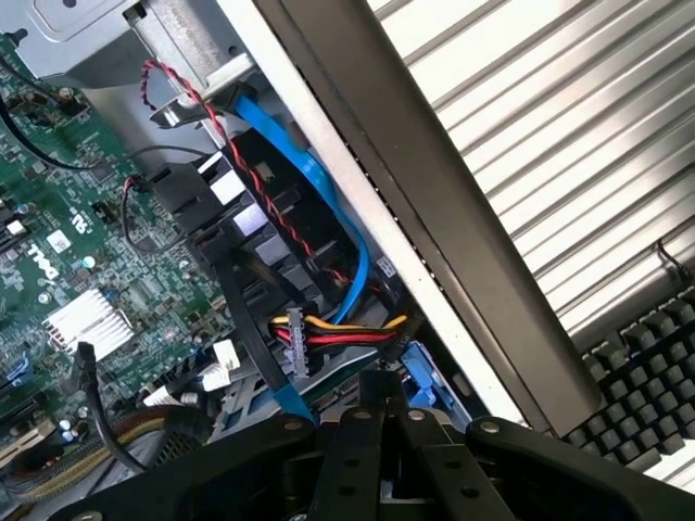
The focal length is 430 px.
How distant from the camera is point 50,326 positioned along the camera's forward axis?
29.9 centimetres

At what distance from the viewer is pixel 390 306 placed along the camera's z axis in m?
0.22

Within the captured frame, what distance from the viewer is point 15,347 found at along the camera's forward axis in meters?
0.31

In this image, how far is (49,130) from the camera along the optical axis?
0.947ft

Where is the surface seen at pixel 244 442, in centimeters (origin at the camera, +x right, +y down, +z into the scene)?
(-2.3, 3.9, 9.4)

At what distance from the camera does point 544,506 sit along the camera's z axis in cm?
9.1

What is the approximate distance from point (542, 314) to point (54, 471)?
0.894 ft

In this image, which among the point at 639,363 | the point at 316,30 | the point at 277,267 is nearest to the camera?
the point at 316,30

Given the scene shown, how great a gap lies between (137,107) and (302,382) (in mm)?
233

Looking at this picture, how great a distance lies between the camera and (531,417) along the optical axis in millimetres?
184

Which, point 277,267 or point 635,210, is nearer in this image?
point 277,267

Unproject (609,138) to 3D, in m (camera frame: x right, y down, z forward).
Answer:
(0.218, -0.105, 0.351)

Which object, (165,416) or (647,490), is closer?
(647,490)

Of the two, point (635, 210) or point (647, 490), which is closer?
point (647, 490)

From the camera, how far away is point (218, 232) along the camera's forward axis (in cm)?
23.7

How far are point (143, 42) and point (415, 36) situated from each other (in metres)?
0.20

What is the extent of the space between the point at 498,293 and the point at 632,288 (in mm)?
269

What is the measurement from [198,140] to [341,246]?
153 millimetres

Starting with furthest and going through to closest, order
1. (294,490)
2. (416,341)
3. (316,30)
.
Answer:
(416,341) → (316,30) → (294,490)

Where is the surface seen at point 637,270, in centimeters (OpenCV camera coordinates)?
(25.2, 0.5, 36.7)

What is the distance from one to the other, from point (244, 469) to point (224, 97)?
5.94 inches

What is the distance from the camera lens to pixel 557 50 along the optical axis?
33.6 cm

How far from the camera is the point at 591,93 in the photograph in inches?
13.56
